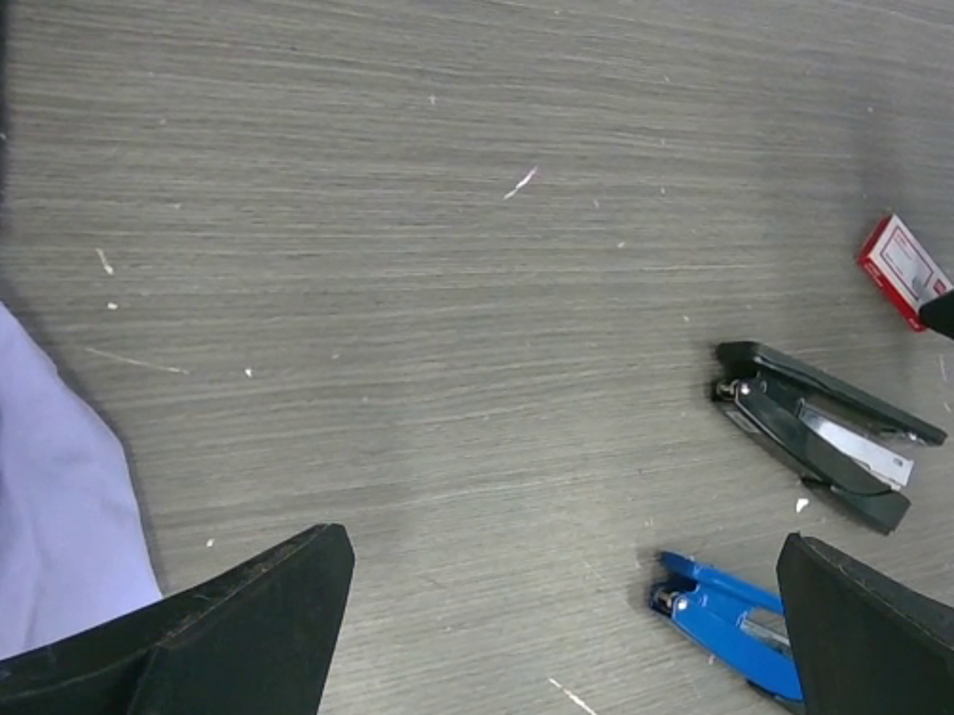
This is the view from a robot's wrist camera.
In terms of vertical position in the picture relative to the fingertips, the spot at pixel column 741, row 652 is further down.
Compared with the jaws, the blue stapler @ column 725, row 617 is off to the right.
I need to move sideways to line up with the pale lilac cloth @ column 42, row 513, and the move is 19 centimetres to the left.
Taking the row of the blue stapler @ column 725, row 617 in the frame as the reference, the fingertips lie above it.
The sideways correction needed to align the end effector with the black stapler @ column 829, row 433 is 15 centimetres to the right.
